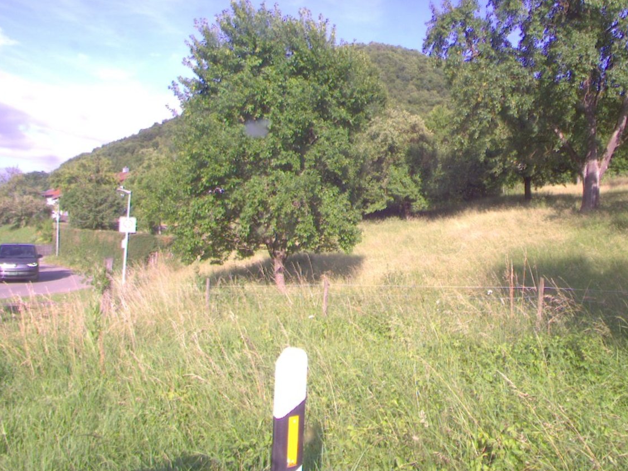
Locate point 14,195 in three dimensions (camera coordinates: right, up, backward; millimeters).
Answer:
(-38365, 4969, -77225)

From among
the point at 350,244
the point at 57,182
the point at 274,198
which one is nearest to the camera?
the point at 274,198

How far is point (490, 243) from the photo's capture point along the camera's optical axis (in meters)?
19.7

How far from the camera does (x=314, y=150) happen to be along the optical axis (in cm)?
1548

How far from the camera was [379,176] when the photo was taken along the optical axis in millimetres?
38170

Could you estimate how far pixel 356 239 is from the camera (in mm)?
13723

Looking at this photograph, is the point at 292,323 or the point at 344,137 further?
the point at 344,137

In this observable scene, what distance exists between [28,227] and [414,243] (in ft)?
176

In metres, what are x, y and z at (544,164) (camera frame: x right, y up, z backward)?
(12.86, 3.82, -29.19)

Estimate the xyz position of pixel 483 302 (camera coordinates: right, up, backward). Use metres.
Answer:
(2.97, -1.13, -9.27)

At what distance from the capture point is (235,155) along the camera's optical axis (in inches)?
518

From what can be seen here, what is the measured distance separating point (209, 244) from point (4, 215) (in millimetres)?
60654

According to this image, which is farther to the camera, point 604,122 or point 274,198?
point 604,122

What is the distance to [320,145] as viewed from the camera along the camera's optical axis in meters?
14.0

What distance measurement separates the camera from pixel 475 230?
2413 centimetres

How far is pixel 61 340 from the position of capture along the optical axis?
7158mm

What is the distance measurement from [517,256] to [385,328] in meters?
11.0

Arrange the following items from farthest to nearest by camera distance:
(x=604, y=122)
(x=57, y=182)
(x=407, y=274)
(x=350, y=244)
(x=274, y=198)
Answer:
1. (x=57, y=182)
2. (x=604, y=122)
3. (x=407, y=274)
4. (x=350, y=244)
5. (x=274, y=198)

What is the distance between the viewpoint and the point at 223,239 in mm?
15869

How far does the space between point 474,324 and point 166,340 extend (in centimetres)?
431

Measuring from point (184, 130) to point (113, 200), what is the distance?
4973 centimetres

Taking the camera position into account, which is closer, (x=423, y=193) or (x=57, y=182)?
(x=423, y=193)

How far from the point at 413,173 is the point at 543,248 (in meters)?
19.2
